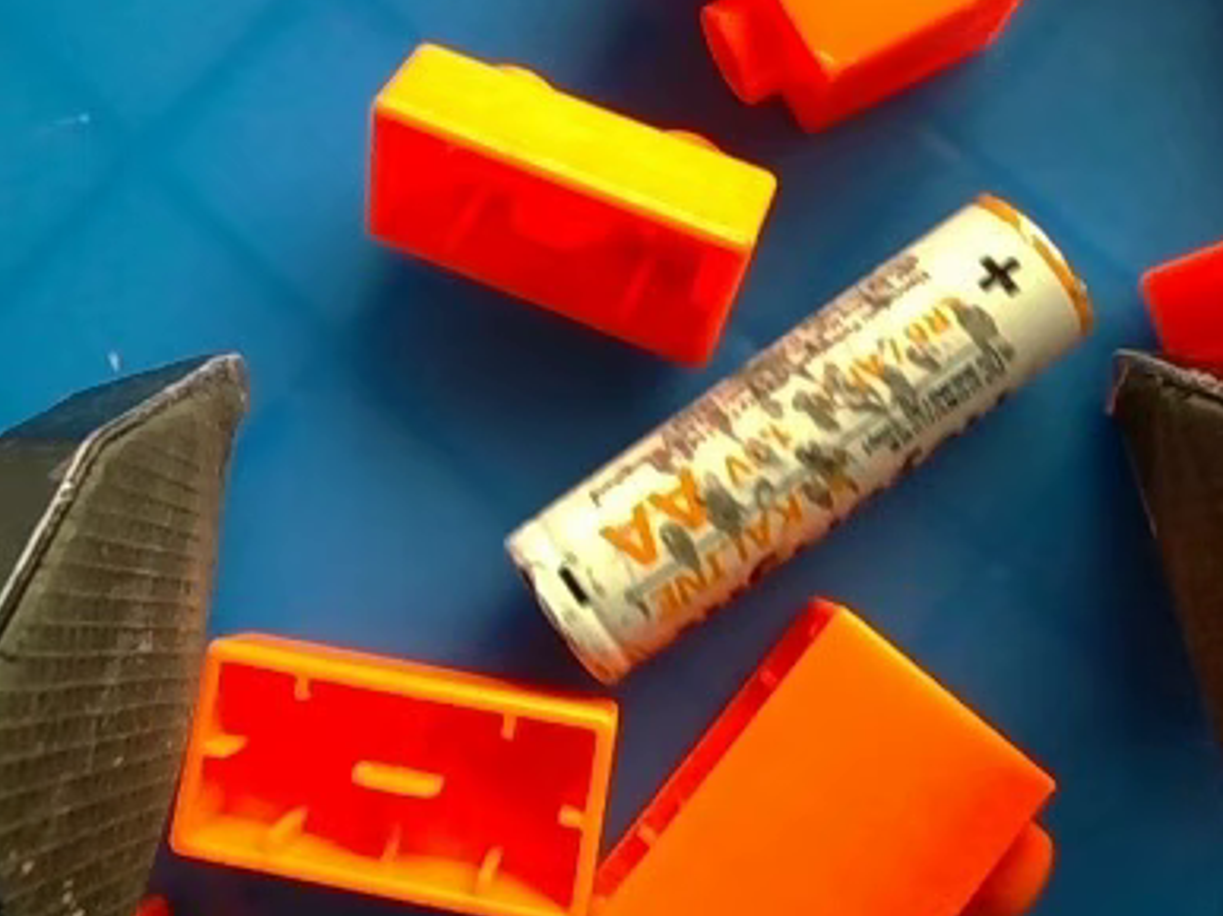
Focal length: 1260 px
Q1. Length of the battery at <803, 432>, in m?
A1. 0.050 m

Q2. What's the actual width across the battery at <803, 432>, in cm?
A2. 1.4 cm

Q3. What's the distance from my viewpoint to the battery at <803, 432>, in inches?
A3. 3.9 in

